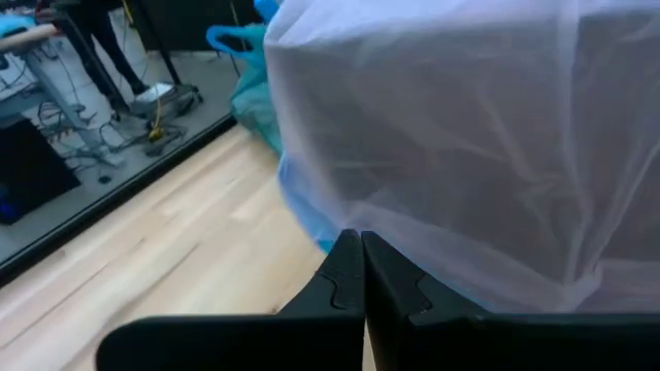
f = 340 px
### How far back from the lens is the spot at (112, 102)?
2.82 metres

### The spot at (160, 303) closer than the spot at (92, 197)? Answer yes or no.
yes

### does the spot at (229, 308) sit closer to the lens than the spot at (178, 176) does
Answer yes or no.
yes

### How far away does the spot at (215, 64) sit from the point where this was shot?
3.81 metres

